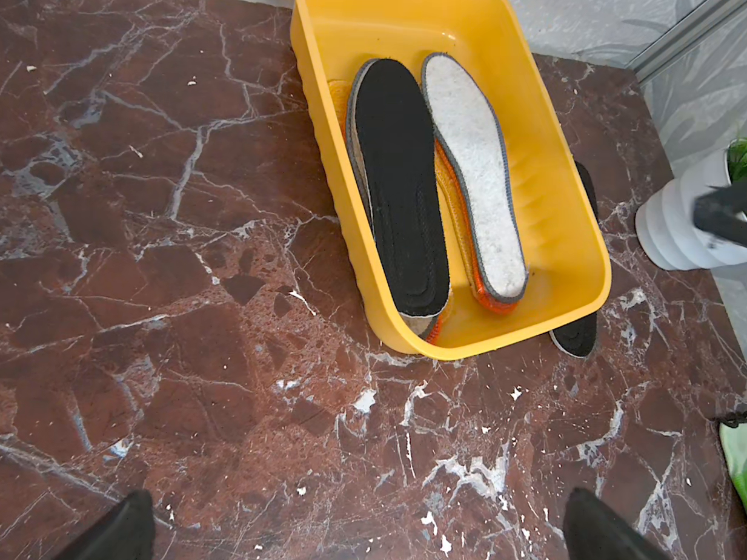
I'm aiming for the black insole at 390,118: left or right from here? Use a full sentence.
With the gripper as reference, the black insole at 390,118 sits to the right.
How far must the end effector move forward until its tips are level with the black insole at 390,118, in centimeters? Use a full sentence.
The fingertips would come level with the black insole at 390,118 after a forward move of 33.4 cm.
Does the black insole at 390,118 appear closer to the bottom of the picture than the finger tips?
No.
